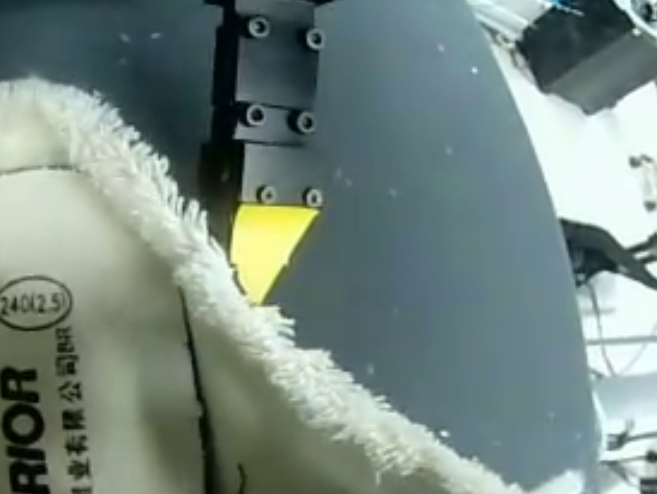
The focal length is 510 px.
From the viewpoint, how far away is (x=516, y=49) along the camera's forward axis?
1966 millimetres

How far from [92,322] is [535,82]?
2.224m

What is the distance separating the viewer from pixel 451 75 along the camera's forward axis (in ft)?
0.783

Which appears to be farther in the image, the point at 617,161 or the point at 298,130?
the point at 617,161

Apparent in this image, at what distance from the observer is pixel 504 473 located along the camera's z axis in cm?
17.0

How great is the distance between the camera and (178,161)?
0.483ft

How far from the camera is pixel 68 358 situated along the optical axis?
0.089m

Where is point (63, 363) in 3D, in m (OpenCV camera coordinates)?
(-0.052, 0.022, 0.088)

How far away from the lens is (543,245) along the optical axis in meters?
0.226

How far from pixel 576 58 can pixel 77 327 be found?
218.3 centimetres

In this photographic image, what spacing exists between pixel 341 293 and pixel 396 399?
38mm

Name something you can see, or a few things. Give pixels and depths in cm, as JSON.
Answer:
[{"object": "insole", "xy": [39, 466], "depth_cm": 8.5}]

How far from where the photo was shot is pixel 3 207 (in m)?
0.090

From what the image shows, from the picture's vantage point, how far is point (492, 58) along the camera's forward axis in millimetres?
271

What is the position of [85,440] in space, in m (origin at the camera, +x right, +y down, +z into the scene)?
(-0.050, 0.040, 0.091)

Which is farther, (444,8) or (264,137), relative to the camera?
(444,8)

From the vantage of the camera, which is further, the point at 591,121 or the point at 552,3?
the point at 591,121

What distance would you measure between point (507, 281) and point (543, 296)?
26mm
